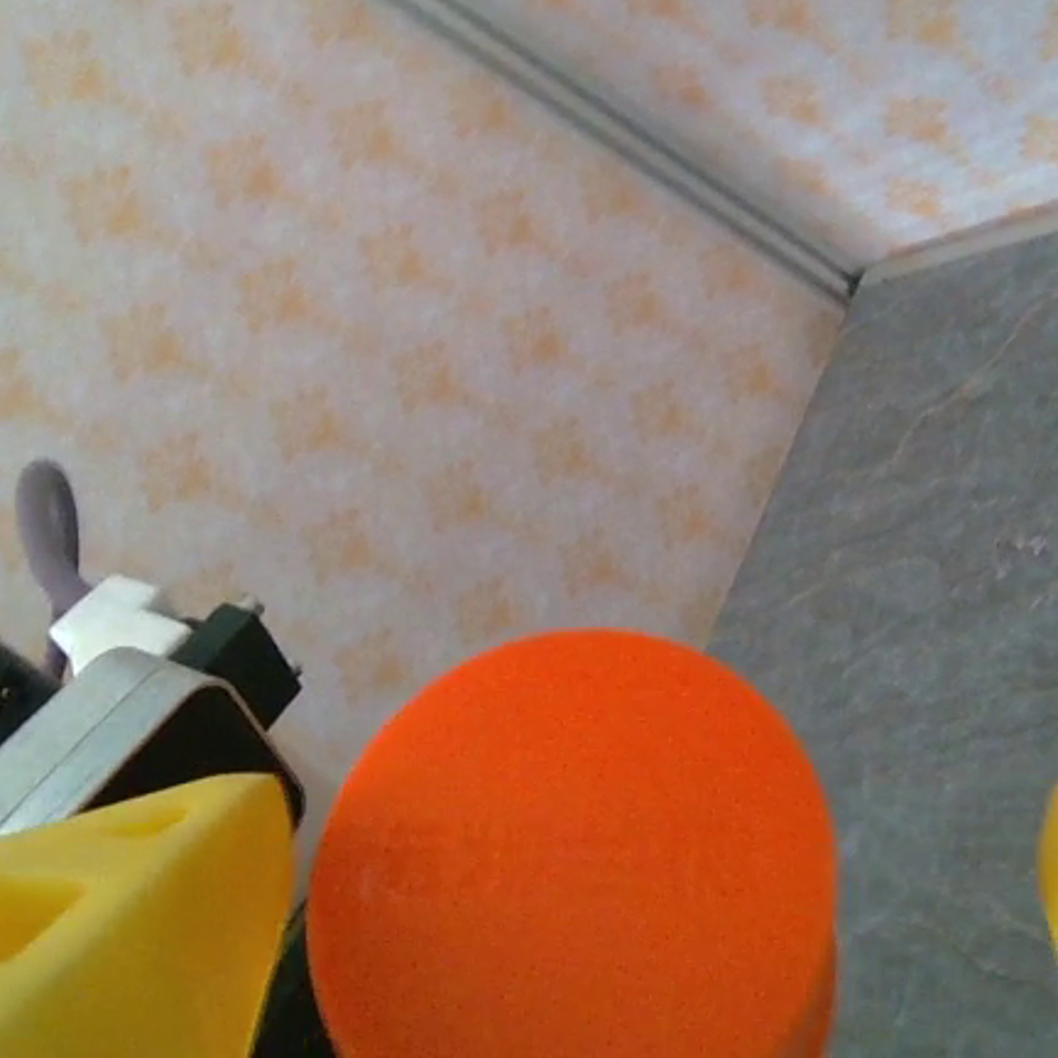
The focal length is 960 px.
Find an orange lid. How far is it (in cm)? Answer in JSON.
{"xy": [576, 851], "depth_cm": 9.5}
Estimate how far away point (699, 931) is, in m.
0.089
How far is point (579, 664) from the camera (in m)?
0.109
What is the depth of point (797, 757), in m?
0.099
